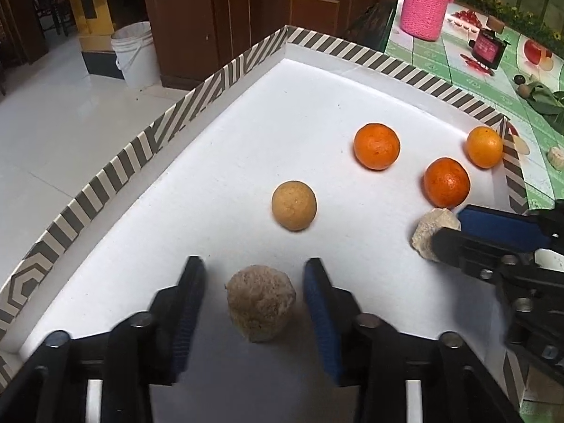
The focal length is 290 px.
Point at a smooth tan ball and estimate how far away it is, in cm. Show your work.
Location: (293, 205)
Opposite edges: (294, 180), (294, 232)
Size in the image = 232 − 180 = 52 px
True size ≈ 2.6 cm
Distance = focal length × true size / size in the image = 290 × 2.6 / 52 = 14.5 cm
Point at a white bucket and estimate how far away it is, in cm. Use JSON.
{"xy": [136, 53], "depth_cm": 145.9}
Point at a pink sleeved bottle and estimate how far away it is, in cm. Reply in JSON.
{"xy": [427, 1], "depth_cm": 32.2}
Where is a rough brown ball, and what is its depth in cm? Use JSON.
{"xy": [260, 303], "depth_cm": 10.9}
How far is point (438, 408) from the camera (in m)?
0.047
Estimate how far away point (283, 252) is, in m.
0.144
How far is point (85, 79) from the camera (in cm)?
181.6
